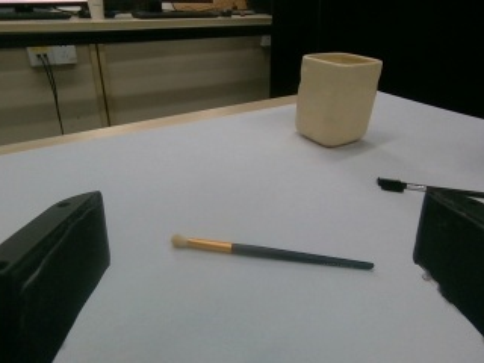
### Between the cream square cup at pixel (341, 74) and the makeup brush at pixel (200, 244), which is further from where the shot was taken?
the cream square cup

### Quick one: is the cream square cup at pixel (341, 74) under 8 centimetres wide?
no

